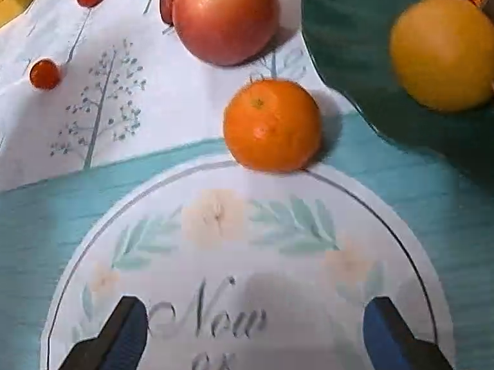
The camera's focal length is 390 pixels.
If you stood in front of the camera, facing it, which way, right or left, would you turn your head to look straight at the dark green scalloped plate @ <447, 148>? -> Left.
In OpenGL-style texture coordinates with v = 0 at the bottom of the image, which has the smaller v, the round orange mandarin @ <273, 124> or the red-and-yellow apple? -> The round orange mandarin.
If this picture were rotated 90 degrees counterclockwise, which of the printed round medallion or the round orange mandarin @ <273, 124> would be further left? -> The round orange mandarin.
